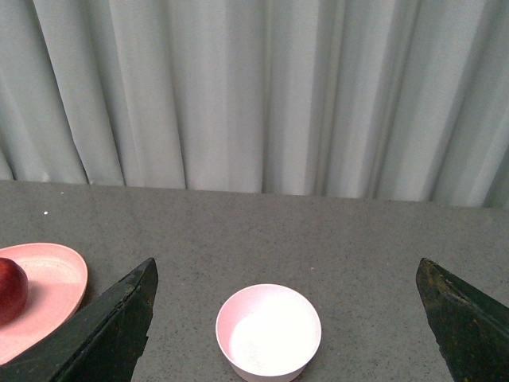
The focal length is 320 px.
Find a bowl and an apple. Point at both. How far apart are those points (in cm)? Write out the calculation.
Bowl: pixel (267, 324), depth ≈ 42.1 cm
Apple: pixel (13, 276), depth ≈ 40.9 cm
Difference in the image plane ≈ 33.9 cm
Depth difference = 42.1 - 40.9 = 1.2 cm
Straight-line distance = √(difference in the image plane² + depth difference²) = √(33.9² + 1.2²) = 33.9 cm
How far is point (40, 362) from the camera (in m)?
0.060
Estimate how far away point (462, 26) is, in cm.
54.2
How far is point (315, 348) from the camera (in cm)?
34.6
